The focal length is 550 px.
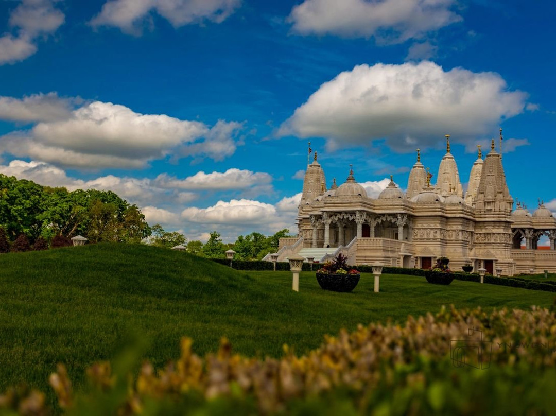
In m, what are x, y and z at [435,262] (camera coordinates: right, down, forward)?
(15.63, 5.38, 54.47)

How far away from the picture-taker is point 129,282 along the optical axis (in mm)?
16281

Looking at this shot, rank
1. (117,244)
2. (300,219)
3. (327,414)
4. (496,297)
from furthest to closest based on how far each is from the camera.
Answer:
(300,219) → (496,297) → (117,244) → (327,414)

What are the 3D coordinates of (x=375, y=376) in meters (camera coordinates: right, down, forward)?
(0.55, 0.94, 3.09)

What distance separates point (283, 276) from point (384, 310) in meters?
13.5

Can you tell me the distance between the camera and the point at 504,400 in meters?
2.59

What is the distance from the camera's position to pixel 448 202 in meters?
56.8

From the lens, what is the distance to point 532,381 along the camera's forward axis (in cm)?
314

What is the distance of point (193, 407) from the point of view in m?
2.35

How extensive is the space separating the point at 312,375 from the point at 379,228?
57746 mm

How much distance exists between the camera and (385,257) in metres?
50.4

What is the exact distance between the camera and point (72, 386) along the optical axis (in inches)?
291

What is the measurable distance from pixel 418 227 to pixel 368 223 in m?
5.04

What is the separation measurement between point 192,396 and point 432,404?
113 cm

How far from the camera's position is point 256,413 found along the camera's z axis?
238 centimetres

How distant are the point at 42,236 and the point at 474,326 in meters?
54.9

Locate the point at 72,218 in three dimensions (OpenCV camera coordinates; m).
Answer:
(-21.64, 1.11, 58.03)

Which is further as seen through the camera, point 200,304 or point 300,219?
point 300,219

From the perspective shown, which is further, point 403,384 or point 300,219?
point 300,219

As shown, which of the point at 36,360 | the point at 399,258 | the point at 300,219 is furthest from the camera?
the point at 300,219

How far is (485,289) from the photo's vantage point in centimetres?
3125

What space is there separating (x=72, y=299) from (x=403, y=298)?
13715mm

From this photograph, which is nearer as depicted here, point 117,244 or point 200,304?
point 200,304
